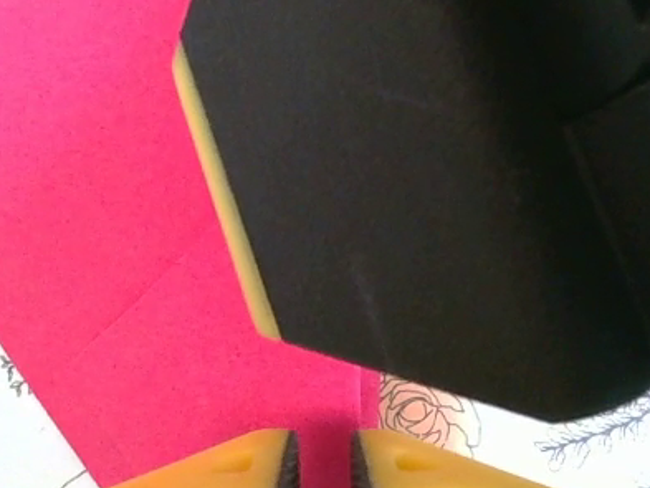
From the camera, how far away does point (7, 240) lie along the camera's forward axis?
134mm

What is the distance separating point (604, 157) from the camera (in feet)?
0.15

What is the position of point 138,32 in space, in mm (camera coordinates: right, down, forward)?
(-41, -47, 139)

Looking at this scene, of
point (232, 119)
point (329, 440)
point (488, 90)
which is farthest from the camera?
point (329, 440)

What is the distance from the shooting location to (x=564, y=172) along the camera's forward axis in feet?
0.15

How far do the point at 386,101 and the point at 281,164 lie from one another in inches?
0.59

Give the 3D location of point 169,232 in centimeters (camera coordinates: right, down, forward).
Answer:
(-3.2, -0.2, 13.0)

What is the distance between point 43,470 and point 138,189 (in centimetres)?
5.8

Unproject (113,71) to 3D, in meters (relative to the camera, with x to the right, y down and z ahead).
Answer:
(-0.046, -0.037, 0.138)

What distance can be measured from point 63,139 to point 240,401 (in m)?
0.07

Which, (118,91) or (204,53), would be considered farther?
(118,91)

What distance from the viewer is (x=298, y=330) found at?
0.215ft

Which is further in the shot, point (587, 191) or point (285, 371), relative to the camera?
point (285, 371)

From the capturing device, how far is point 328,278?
2.38 inches

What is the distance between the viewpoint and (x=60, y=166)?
0.14 m

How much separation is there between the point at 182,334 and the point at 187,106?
0.06m

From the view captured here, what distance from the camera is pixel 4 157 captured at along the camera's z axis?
13.7 centimetres

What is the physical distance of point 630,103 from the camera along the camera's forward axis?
4.3cm

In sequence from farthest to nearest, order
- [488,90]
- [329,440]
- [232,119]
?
[329,440] > [232,119] > [488,90]

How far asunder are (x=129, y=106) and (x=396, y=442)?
0.299 ft

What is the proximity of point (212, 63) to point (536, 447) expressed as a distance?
9.1 centimetres

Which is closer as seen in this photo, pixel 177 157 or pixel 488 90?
pixel 488 90

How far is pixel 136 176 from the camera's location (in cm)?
13.3
